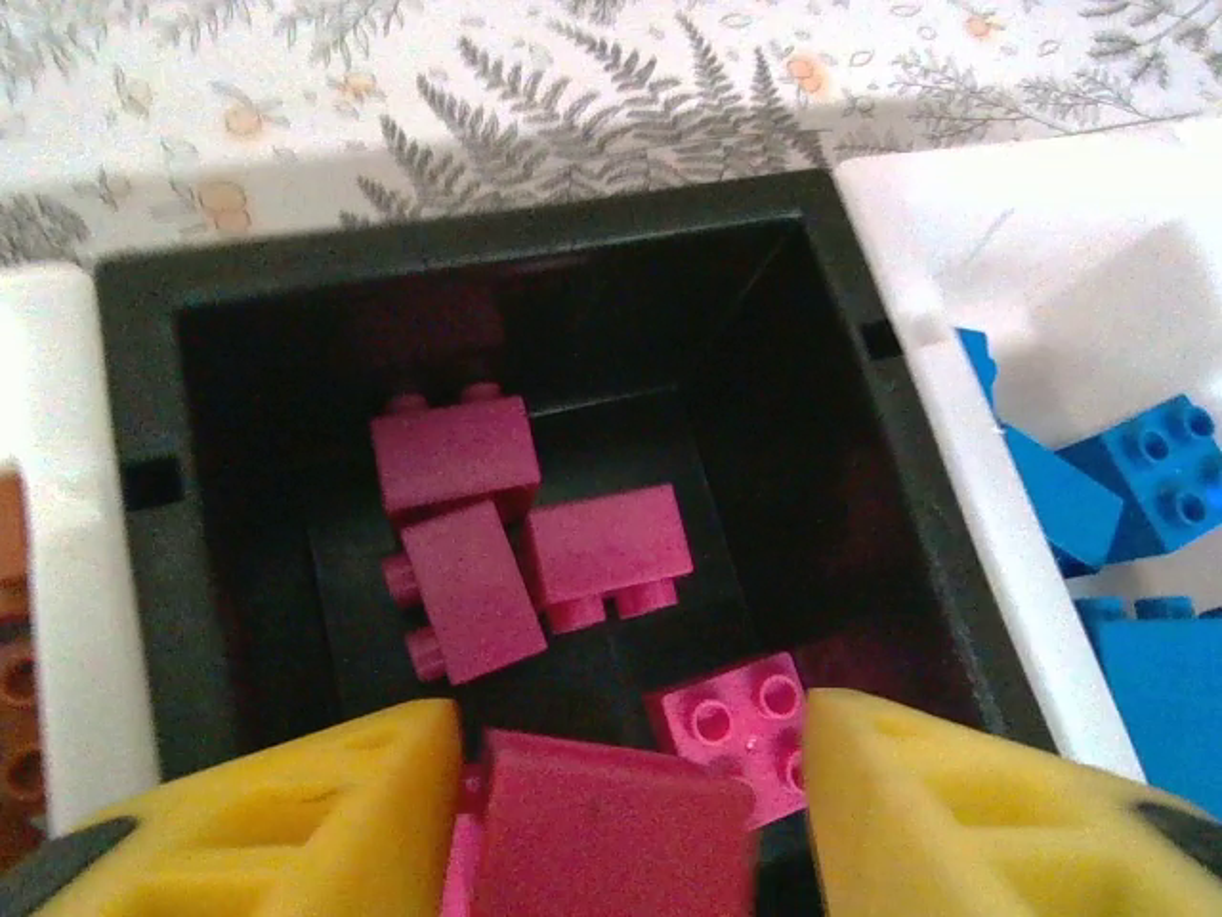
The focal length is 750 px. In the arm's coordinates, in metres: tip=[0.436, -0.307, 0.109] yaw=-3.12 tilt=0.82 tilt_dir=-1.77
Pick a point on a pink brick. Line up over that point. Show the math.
Pink brick: pixel (611, 822)
Where the gripper would land: (629, 731)
Offset right in the picture ≈ -0.003 m
Offset up in the picture ≈ -0.010 m
Picture right, in the arm's axes = (cos(yaw), sin(yaw)) = (cos(-3.12), sin(-3.12)) = (-1.000, -0.022)
Picture up, in the arm's axes = (-sin(yaw), cos(yaw)) = (0.022, -1.000)
Move = offset right × picture right + offset up × picture up = -0.003 × (-1.000, -0.022) + (-0.010) × (0.022, -1.000) = (0.003, 0.010) m
Goal = tip + move = (0.436, -0.307) + (0.003, 0.010) = (0.439, -0.297) m
Length of the move = √(0.003² + 0.010²) = 0.010 m
Lined up to begin with (within 0.02 m)? 0.010 < 0.02, so yes
